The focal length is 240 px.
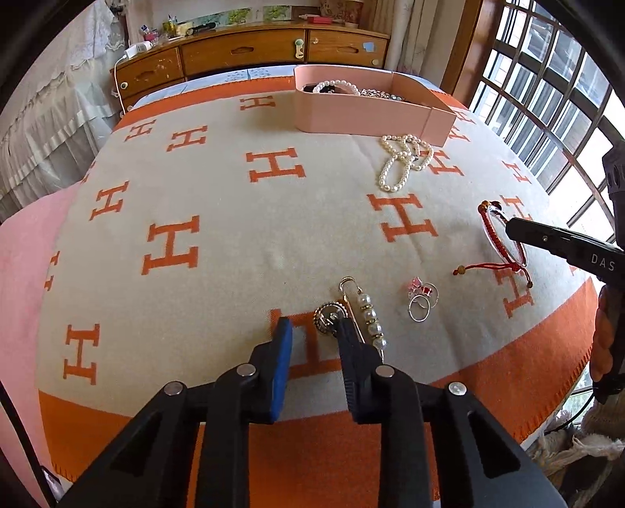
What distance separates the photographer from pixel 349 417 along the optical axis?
0.107 m

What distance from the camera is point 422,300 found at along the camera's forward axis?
0.139 meters

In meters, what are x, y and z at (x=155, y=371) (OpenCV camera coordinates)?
(-0.091, 0.063, 0.110)

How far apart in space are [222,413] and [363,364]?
0.053 metres

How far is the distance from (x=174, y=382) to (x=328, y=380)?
0.078 m

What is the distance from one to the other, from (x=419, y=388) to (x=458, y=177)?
0.735 ft

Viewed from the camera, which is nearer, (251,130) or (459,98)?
(251,130)

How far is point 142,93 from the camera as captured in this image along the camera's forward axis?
0.628m

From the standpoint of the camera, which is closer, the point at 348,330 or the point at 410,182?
the point at 348,330

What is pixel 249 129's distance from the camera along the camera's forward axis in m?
0.221

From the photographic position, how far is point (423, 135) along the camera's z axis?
0.221 m

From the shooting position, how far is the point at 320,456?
0.314 ft

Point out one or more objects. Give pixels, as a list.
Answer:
- brooch (354, 313)

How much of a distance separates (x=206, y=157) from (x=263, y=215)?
0.100m

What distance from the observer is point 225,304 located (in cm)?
13.3

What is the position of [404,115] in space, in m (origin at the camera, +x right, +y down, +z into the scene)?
(0.096, -0.156, 0.200)

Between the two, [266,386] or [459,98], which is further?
[459,98]

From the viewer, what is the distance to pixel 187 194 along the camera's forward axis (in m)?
0.173
